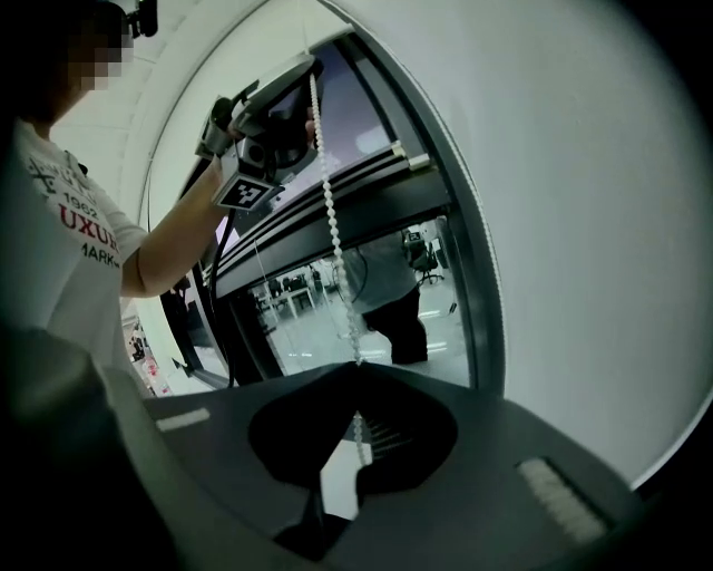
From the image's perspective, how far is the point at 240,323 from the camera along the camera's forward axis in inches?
25.30

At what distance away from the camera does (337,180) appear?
28.6 cm

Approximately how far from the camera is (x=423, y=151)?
21.8 centimetres

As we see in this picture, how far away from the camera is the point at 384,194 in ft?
0.878

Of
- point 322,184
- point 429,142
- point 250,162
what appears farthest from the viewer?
point 322,184

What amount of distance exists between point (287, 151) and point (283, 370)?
0.930 metres

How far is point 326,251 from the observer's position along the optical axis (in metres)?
0.341

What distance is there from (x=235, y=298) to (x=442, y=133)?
0.861 m

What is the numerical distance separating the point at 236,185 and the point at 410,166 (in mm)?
243

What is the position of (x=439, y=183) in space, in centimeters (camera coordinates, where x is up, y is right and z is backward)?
(15.9, 12.7, -23.6)

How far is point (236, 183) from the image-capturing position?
0.432 feet

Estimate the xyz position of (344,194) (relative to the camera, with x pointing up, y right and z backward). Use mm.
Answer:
(155, -28, -278)

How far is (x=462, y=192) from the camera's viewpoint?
0.634 feet

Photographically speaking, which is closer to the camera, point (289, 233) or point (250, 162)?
point (250, 162)

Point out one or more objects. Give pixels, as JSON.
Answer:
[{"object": "bead chain", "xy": [331, 222]}]

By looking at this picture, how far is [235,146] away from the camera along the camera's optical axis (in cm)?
11.9

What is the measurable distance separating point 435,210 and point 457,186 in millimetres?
68

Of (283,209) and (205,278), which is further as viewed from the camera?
(205,278)
